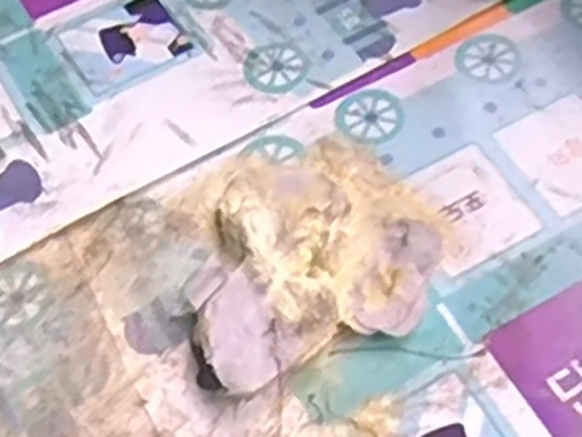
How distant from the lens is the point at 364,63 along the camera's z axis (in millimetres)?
538

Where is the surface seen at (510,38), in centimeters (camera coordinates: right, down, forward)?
(13.1, -10.8, 53.7)

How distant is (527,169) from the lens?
490 millimetres

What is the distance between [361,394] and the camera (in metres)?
0.43

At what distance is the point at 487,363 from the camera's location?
42.8cm

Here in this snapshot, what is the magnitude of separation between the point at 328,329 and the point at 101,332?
11.9 cm

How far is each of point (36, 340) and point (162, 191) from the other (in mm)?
103

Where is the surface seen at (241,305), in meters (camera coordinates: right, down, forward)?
(-0.024, 0.042, 0.449)

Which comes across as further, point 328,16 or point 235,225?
point 328,16

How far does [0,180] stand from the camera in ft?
1.72

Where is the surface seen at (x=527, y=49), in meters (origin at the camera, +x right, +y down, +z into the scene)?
(0.140, -0.100, 0.532)

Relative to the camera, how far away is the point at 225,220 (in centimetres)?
48.4

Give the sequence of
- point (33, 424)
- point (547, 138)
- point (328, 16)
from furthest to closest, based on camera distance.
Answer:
point (328, 16)
point (547, 138)
point (33, 424)

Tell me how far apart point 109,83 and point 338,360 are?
0.23m

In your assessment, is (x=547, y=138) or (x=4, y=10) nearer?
(x=547, y=138)

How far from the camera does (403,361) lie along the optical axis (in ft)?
1.44

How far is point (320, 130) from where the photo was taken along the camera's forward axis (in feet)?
1.71

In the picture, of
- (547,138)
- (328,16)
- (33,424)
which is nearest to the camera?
(33,424)

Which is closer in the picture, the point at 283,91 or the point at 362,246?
the point at 362,246

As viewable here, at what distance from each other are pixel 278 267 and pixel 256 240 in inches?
0.83

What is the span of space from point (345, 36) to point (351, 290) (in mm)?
179

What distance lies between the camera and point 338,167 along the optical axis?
0.50 m

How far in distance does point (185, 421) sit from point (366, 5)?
0.917ft
